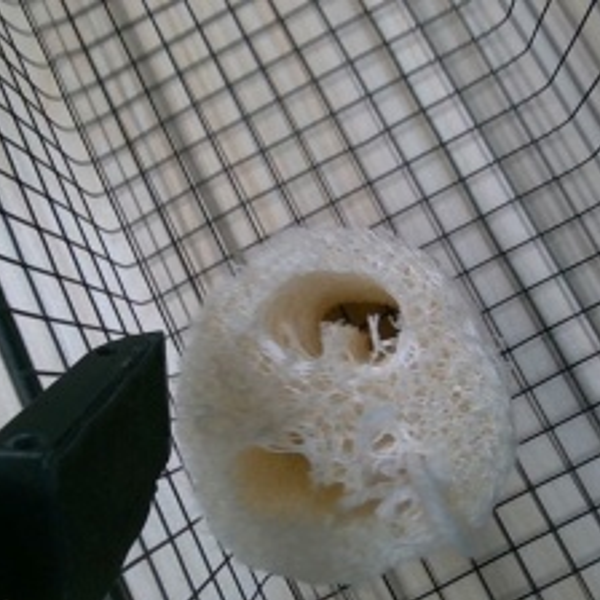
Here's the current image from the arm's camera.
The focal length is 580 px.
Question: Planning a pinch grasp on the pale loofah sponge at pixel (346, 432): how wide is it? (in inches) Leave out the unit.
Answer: 2.0

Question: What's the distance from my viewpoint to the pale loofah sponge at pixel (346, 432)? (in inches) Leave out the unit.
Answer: 3.8

